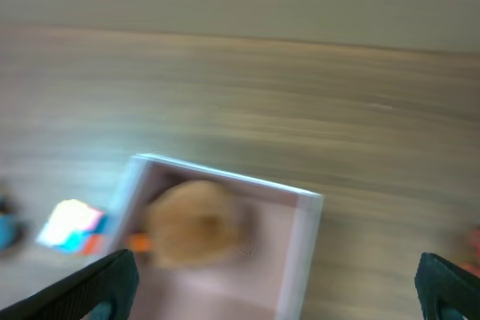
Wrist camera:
With respect to the fingertips, the brown plush toy shows up on the left side of the frame.
In image terms, the vertical direction the container located at 247,288 must move to reach the brown plush toy is up.
Sideways direction for the container located at 247,288 to reach alignment with the gripper, in image terms: right.
